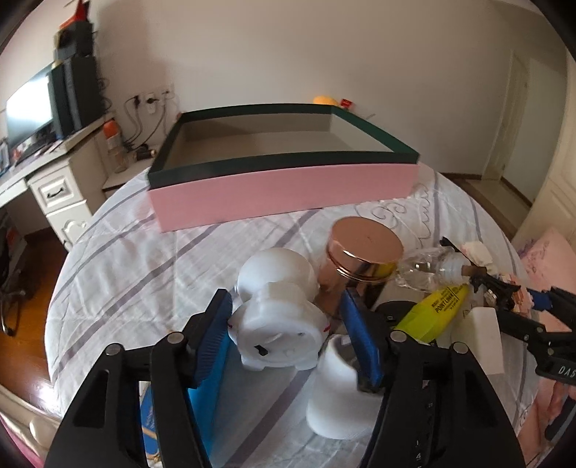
Input: From where the camera sits, does the spot at pixel x=167, y=306 lie nearer than the spot at pixel x=251, y=300? Write 1 for yes and 0 for no.
Output: 0
Input: What is the depth value of the spot at pixel x=404, y=125?
Output: 1457 millimeters.
Input: Depth comparison between the spot at pixel x=360, y=182 and the spot at pixel x=247, y=188: which is farther?
Output: The spot at pixel x=360, y=182.
Input: What's the depth to the spot at pixel x=398, y=184?
Output: 233 millimeters.
Input: What is the distance between the camera and the spot at pixel x=136, y=183?
Output: 248 millimeters.
Input: How far is the spot at pixel x=136, y=183 from the spot at pixel x=360, y=182?
Output: 277 millimeters.
